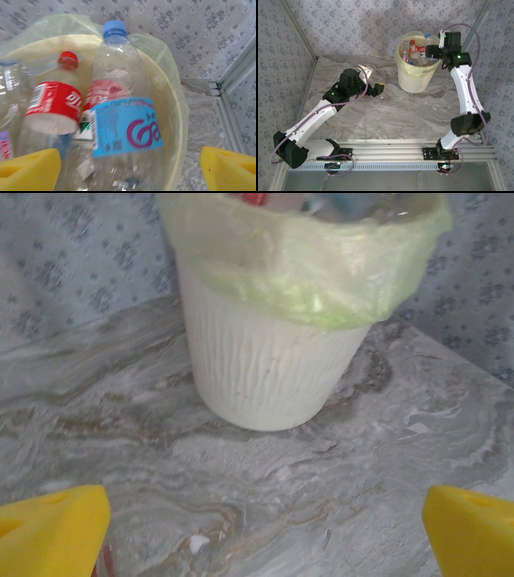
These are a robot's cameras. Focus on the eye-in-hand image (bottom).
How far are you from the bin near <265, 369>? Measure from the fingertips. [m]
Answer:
About 0.237m.
